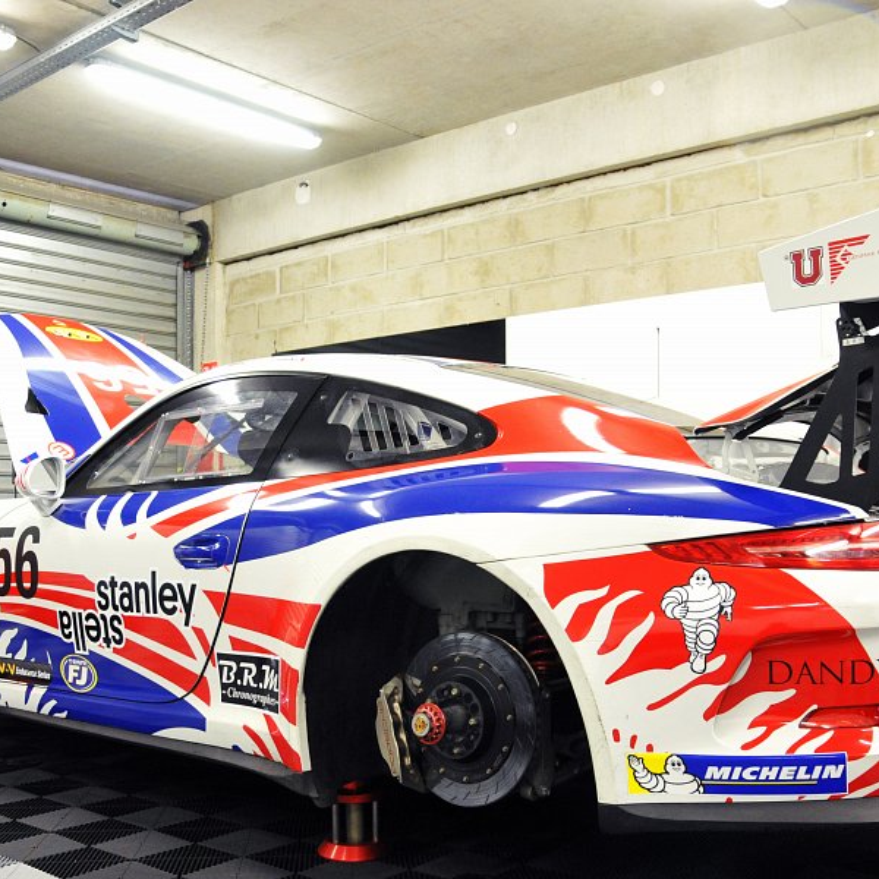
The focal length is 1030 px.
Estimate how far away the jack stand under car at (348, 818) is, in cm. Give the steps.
Edges: (348, 783), (348, 863)
Real size ≈ 18.7 cm
Size in the image = 863 - 783 = 80 px
Distance from the camera = focal length * real size / size in the image = 1030 * 18.7 / 80 = 240.8 cm
